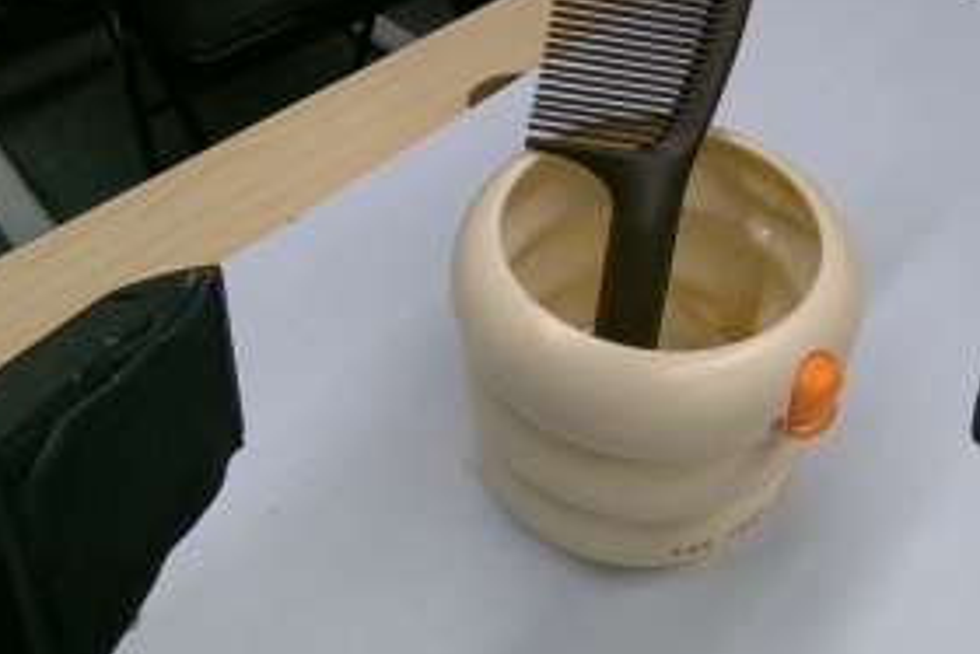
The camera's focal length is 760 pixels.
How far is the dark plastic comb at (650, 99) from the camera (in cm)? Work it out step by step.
Actual size ≈ 4.6 cm
Endpoints: (539, 81), (715, 111)
Size in the image = √((715 − 539)² + (111 − 81)²) = 179 px
Distance from the camera = focal length × actual size / size in the image = 760 × 4.6 / 179 = 19.5 cm
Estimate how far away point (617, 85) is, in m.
0.194
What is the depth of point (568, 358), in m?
0.166
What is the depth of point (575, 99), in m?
0.196
